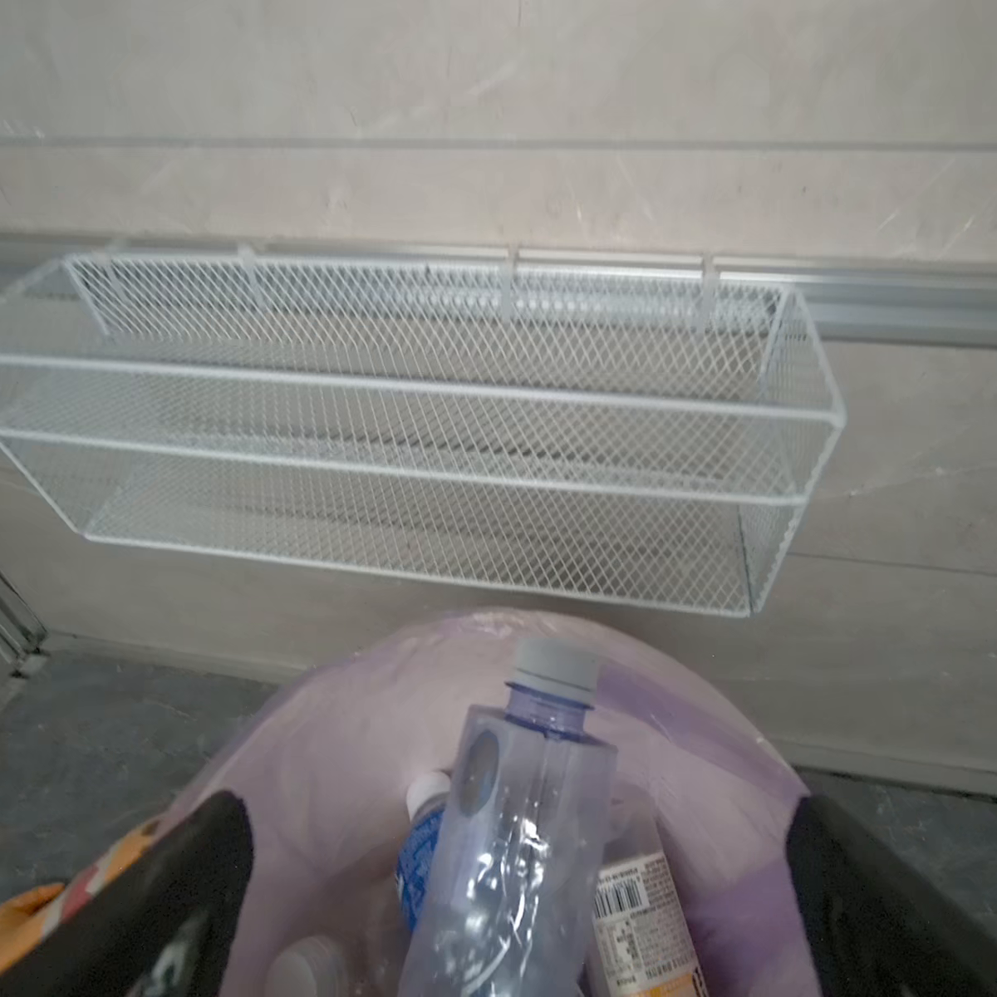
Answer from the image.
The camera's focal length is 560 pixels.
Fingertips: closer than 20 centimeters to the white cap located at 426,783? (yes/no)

no

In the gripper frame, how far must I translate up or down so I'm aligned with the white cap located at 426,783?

22.1 centimeters down

